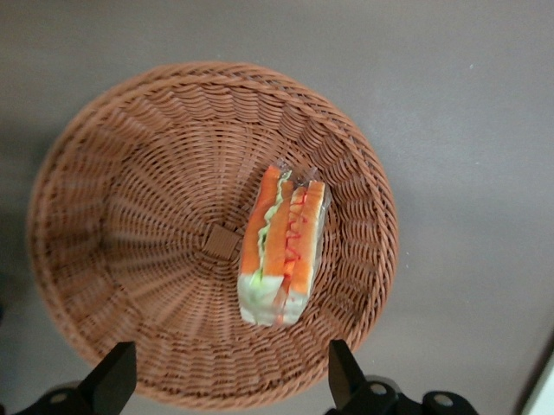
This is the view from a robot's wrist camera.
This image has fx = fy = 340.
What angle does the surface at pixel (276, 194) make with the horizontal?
~61°

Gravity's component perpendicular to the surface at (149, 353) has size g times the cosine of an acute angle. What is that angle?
~50°

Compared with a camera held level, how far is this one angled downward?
~78°

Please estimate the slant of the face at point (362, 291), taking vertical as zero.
~24°

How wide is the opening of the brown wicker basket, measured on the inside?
~27 centimetres

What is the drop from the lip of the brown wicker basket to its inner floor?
~4 centimetres

